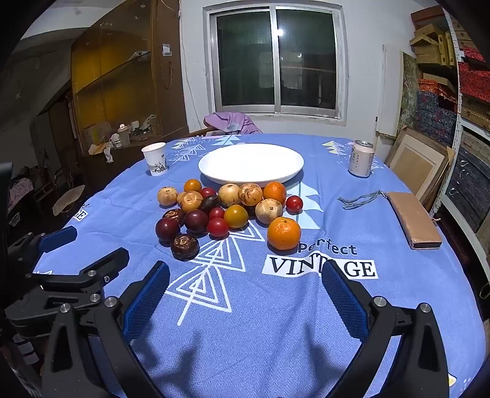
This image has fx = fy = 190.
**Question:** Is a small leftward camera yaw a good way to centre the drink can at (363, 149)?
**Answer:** no

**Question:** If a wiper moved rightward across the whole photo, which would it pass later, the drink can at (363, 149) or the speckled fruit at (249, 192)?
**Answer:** the drink can

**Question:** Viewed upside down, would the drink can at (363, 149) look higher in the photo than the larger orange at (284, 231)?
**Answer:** no

